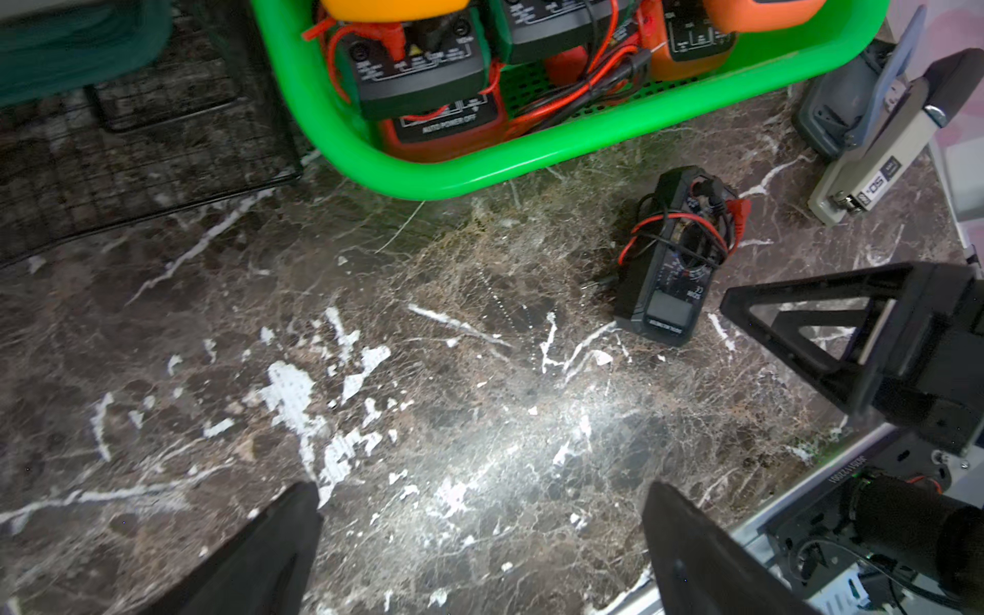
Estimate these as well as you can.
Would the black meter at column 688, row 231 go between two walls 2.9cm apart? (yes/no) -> no
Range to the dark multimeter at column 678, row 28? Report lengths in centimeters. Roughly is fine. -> 26
